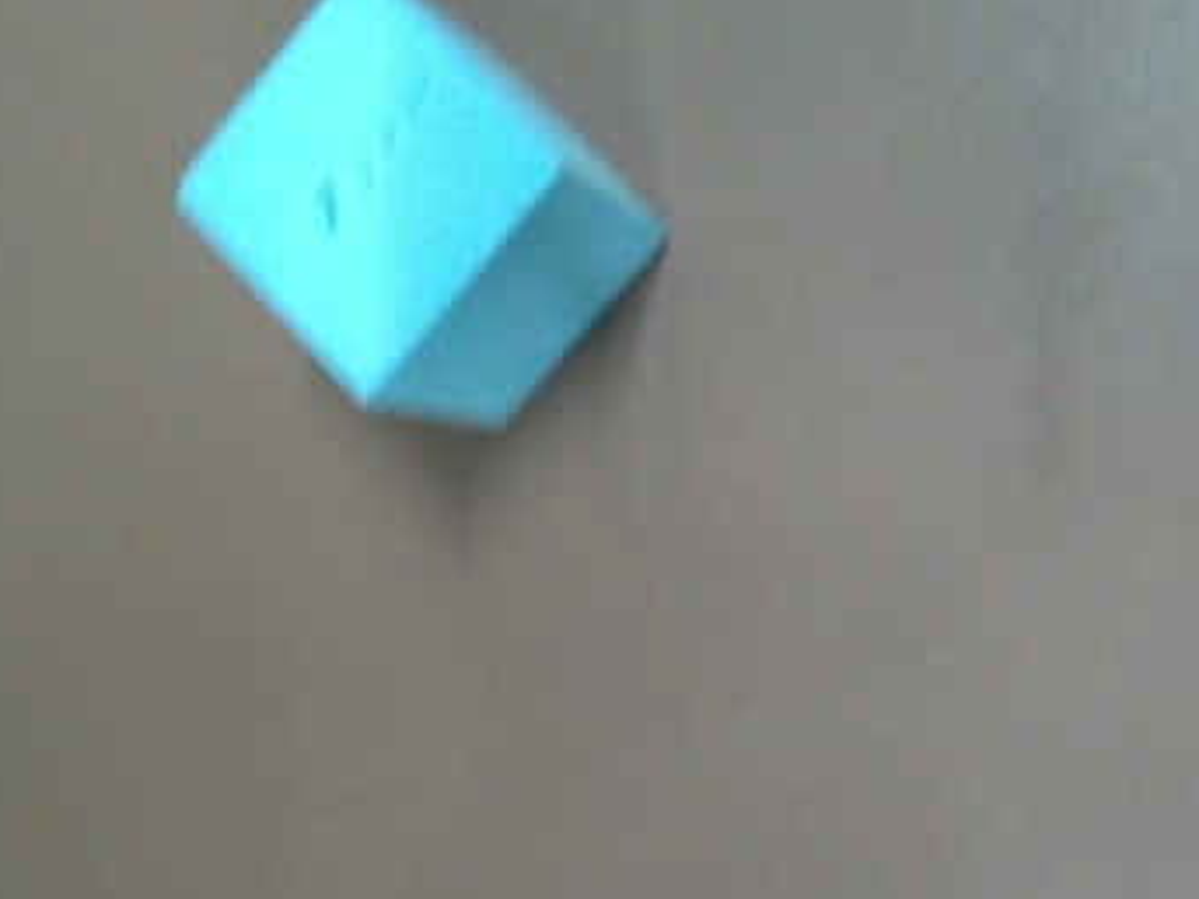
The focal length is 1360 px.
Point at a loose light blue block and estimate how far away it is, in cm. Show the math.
Position in the image: (414, 194)
Edge pixels: (257, 81), (567, 353)
Apparent size = √((567 - 257)² + (353 - 81)²) = 412 px
True size ≈ 8.2 cm
Distance = focal length × true size / apparent size = 1360 × 8.2 / 412 = 27.1 cm
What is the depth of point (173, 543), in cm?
34.0
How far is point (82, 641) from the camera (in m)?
0.348
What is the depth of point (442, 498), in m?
0.323
